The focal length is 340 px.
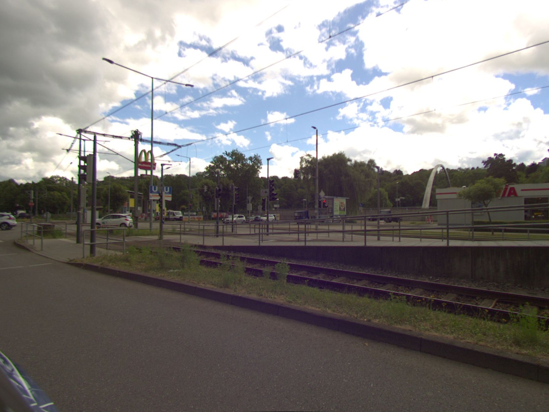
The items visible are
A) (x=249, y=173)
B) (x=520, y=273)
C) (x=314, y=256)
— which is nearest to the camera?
(x=520, y=273)

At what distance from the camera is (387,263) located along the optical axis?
960cm

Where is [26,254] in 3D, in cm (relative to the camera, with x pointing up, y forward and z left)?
(-185, 1396, 973)

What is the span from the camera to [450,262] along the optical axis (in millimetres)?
8384

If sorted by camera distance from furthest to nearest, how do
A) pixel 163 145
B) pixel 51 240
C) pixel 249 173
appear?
1. pixel 249 173
2. pixel 163 145
3. pixel 51 240

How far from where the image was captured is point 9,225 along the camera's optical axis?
32.9 m

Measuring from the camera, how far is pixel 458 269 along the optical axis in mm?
8205

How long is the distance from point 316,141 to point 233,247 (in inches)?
994

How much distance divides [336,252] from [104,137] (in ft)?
73.4

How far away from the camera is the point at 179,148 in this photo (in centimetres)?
2983

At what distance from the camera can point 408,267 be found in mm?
9097

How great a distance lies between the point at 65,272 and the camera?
928 cm

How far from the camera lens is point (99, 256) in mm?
11111

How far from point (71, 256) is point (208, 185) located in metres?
59.1

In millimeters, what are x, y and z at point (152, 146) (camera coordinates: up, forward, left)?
(4146, 24933, 8695)

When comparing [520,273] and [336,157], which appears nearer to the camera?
[520,273]

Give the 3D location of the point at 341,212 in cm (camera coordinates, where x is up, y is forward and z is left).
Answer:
(-101, 5471, -1088)

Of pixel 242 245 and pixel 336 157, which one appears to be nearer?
pixel 242 245

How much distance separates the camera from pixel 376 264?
9785mm

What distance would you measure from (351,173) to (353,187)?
3365 millimetres

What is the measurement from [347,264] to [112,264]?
667cm

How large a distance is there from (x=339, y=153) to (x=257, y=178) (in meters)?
20.2

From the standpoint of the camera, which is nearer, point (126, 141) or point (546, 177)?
point (126, 141)
